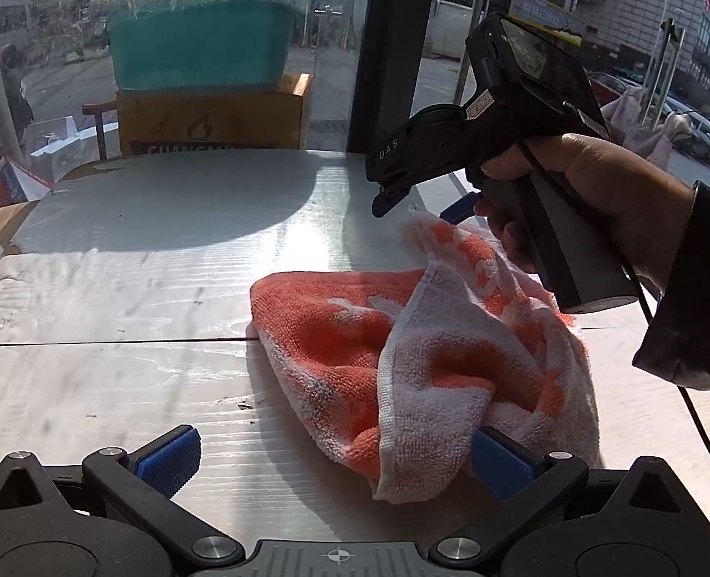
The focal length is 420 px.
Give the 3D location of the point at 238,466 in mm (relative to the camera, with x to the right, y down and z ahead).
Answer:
(-54, 82, 176)

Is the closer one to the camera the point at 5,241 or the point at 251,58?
the point at 5,241

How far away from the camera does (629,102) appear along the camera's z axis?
7.140ft

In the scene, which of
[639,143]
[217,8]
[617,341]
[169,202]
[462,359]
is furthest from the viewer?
[639,143]

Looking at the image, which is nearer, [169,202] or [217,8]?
[169,202]

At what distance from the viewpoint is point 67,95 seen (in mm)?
399

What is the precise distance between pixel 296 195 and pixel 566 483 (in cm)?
36.5

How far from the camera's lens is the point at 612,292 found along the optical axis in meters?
0.173

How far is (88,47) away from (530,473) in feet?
1.890

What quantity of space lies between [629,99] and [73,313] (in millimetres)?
3130

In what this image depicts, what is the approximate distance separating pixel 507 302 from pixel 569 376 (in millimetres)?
79

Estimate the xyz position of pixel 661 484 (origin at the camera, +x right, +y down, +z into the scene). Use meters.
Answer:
(0.072, 0.043, 0.069)

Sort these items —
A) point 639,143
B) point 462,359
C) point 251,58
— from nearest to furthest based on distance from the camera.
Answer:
point 462,359
point 251,58
point 639,143

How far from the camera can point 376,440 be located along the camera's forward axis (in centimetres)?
16.7

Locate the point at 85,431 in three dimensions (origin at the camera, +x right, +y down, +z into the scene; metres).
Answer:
(-0.139, 0.071, 0.172)

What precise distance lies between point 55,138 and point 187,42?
218mm

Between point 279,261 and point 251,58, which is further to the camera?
point 251,58

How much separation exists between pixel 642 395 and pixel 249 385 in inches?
11.08

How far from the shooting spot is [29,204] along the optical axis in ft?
1.206

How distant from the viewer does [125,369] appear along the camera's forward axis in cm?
20.8

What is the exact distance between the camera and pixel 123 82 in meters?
0.453

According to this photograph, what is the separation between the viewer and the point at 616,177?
0.165 metres

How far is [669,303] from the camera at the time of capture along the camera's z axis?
5.68 inches
